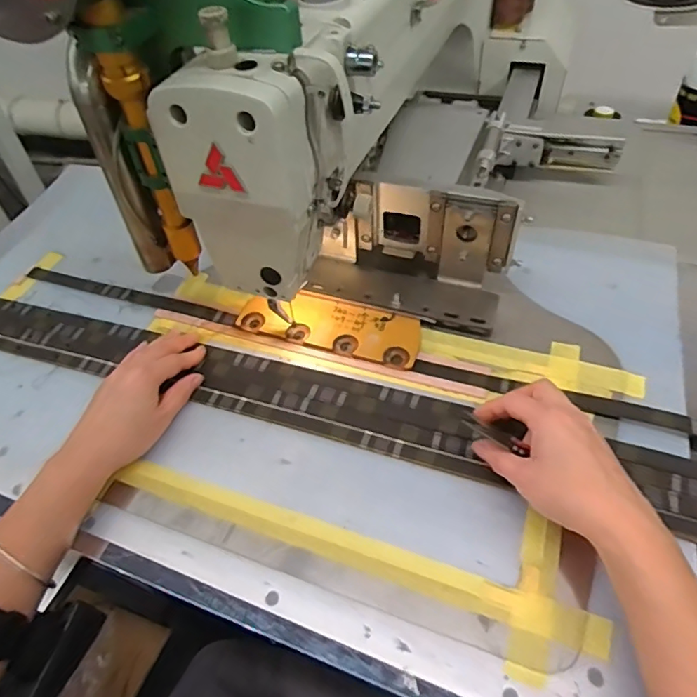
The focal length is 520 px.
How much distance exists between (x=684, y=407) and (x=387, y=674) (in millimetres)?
318

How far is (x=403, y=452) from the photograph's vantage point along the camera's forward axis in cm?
43.1

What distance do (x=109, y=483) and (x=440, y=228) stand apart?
36.8 cm

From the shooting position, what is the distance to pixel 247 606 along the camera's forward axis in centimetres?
36.7

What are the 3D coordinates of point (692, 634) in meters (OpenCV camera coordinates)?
(0.179, 0.149, 0.287)

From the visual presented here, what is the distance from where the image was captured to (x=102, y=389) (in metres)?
0.44

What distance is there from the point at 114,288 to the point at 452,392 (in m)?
0.38

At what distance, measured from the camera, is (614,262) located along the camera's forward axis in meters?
0.56

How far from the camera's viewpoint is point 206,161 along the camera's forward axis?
1.126ft

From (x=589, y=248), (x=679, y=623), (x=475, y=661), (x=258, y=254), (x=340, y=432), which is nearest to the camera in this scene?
(x=679, y=623)

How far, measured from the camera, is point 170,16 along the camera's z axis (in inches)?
14.07

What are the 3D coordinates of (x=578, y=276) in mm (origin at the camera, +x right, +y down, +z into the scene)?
(238, -75, 549)

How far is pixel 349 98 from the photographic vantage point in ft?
1.08

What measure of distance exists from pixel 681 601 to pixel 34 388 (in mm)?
532

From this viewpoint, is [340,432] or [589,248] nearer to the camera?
[340,432]

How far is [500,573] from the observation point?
1.220 ft

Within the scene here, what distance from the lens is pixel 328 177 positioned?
0.40 metres

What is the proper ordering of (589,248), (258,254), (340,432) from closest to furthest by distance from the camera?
(258,254) < (340,432) < (589,248)

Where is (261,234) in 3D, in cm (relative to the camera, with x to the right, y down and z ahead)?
(-6.4, -8.4, 38.1)

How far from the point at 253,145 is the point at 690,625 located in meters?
0.37

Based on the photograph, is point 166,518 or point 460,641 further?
point 166,518

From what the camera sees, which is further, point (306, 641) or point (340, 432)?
point (340, 432)

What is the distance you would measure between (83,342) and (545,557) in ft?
1.53
